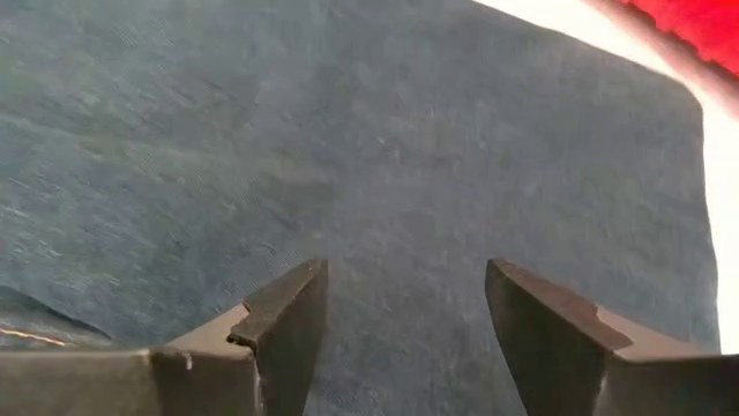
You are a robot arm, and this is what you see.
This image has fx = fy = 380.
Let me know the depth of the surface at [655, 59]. The camera is 249 mm from the surface at [655, 59].
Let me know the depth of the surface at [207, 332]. The camera is 63 mm from the surface at [207, 332].
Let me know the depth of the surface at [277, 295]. The camera is 78 mm from the surface at [277, 295].
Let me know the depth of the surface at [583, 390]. The camera is 64 mm from the surface at [583, 390].
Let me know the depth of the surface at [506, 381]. The camera is 147 mm from the surface at [506, 381].
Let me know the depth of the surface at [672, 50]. The camera is 252 mm from the surface at [672, 50].
